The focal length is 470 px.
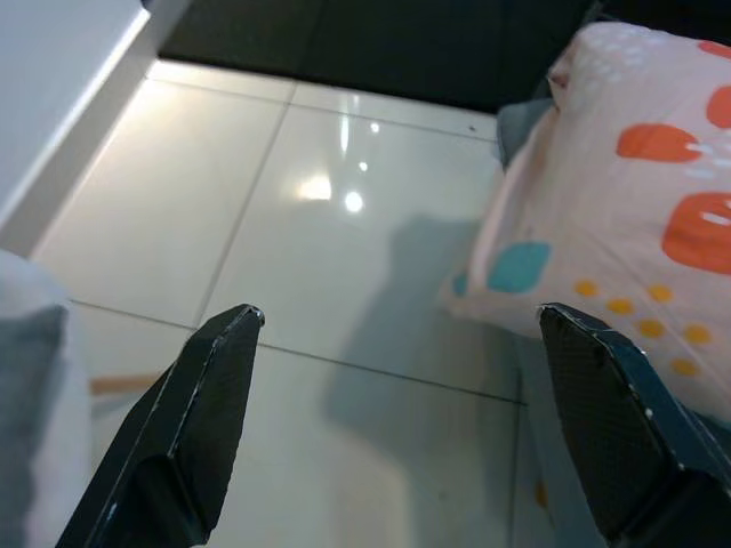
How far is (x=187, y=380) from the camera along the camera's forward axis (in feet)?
0.25

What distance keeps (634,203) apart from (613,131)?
0.08 metres

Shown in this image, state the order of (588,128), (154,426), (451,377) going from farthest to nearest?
(451,377) → (588,128) → (154,426)

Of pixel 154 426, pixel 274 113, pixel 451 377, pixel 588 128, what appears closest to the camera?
pixel 154 426

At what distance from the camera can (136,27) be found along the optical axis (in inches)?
39.35

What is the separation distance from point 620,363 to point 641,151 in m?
0.39

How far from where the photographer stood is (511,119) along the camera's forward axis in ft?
2.01

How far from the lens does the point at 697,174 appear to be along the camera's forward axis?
37.0 centimetres

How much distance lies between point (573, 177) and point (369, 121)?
687 mm

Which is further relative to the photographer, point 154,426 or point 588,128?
point 588,128

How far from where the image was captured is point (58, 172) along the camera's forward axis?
866mm

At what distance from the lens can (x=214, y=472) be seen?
80 mm

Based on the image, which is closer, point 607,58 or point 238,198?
point 607,58

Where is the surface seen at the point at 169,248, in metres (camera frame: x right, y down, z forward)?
(-0.376, -0.046, 0.874)

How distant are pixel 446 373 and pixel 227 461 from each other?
0.77 metres

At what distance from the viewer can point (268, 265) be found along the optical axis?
86.6cm

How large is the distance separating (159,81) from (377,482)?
97.8 centimetres

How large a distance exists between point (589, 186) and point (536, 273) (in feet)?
0.29

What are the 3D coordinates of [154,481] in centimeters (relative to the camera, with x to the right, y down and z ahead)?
(-3.1, 3.0, 6.6)

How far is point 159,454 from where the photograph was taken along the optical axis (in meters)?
0.07

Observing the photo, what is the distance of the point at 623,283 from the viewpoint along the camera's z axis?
14.31 inches

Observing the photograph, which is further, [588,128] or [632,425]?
[588,128]

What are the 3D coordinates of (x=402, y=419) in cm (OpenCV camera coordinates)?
(5.8, 25.4, 80.1)
